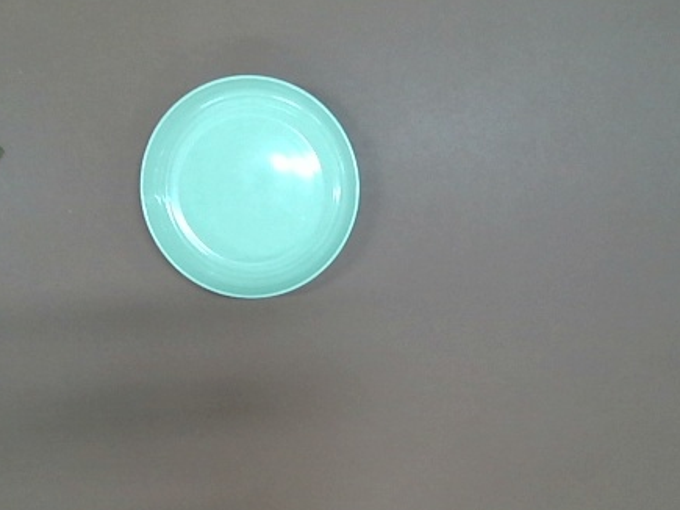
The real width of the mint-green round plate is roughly 197 mm.
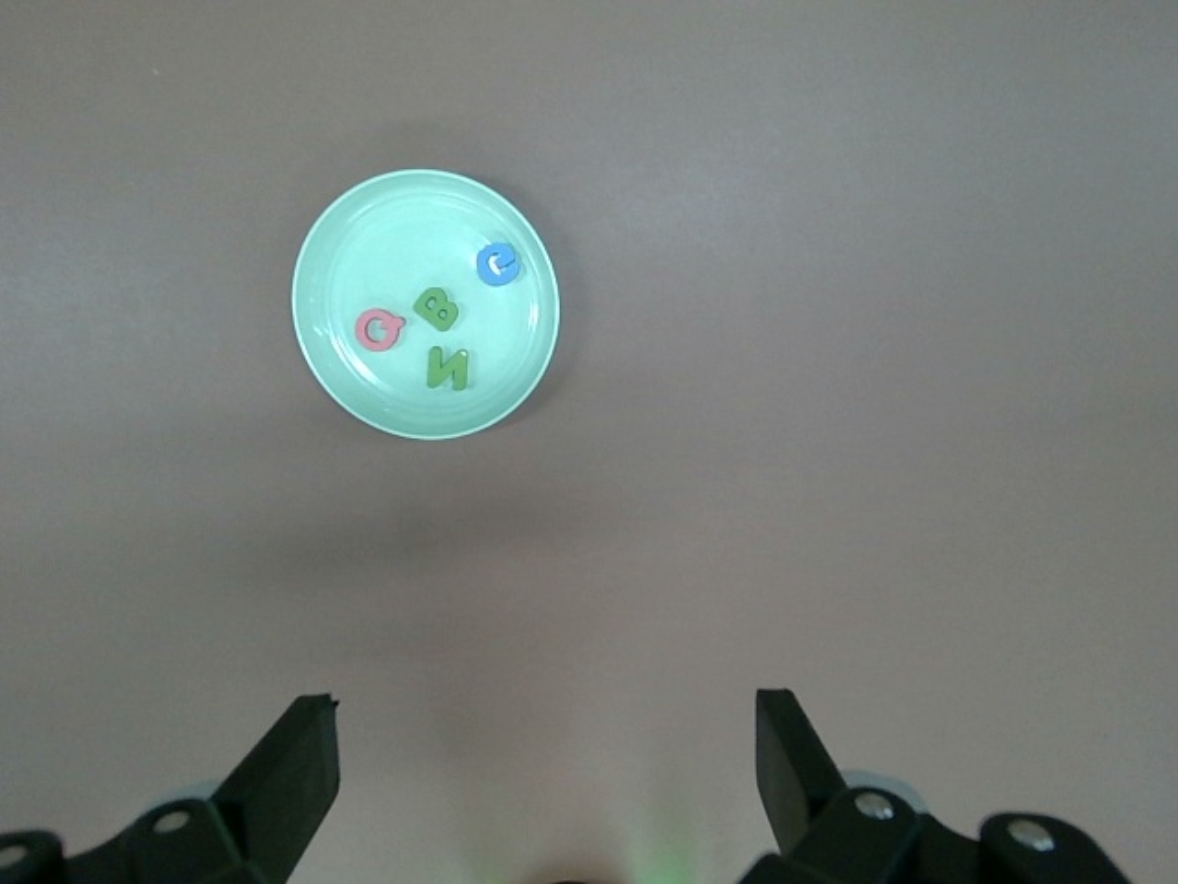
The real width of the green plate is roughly 198 mm.
